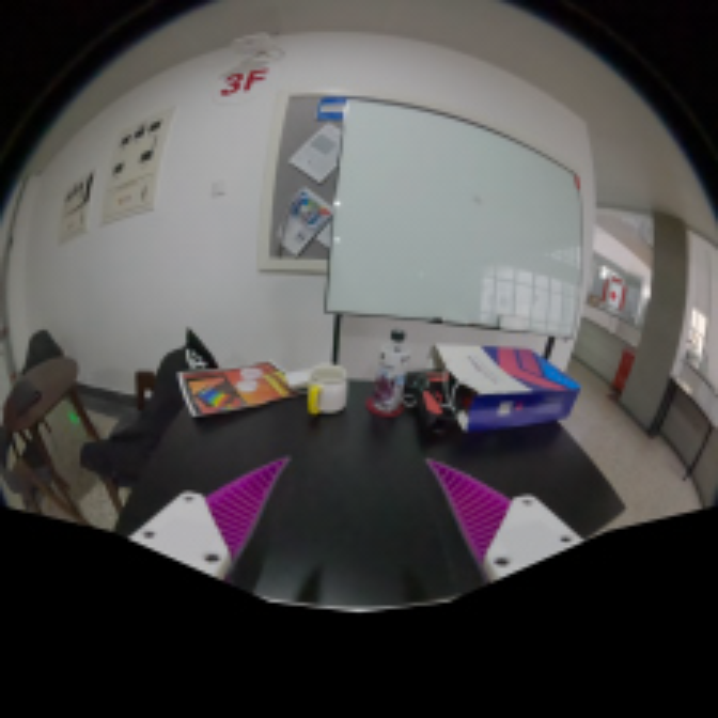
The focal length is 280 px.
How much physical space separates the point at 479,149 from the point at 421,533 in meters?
1.273

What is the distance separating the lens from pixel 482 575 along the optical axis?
0.060 metres

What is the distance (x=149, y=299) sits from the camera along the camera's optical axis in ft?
4.283

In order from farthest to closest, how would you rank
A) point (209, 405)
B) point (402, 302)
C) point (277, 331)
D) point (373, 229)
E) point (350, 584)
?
point (277, 331) > point (402, 302) > point (373, 229) > point (209, 405) > point (350, 584)

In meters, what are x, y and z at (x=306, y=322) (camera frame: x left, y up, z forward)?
(0.278, 0.188, 1.441)

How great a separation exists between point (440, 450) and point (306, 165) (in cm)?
132.5

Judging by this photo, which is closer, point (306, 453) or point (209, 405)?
point (306, 453)

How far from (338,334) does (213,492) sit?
859mm

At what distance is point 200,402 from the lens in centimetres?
57.8

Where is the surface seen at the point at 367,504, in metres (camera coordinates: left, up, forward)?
(-0.012, -0.231, 0.400)

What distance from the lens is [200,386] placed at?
63.9 centimetres

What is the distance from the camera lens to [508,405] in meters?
0.598

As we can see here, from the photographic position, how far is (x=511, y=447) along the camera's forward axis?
1.803 feet

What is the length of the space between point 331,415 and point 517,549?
1.860 feet

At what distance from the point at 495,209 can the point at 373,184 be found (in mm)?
492

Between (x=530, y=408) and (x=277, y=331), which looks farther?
(x=277, y=331)

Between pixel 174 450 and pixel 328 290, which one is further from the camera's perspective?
pixel 328 290

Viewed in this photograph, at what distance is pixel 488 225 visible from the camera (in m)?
0.921

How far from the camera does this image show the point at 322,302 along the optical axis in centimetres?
140.6

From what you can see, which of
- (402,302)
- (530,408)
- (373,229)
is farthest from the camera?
(402,302)

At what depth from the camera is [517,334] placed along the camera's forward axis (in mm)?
1541

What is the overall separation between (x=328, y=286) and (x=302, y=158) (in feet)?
2.457

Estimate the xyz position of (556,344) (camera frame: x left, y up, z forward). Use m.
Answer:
(-1.413, 0.097, 1.650)
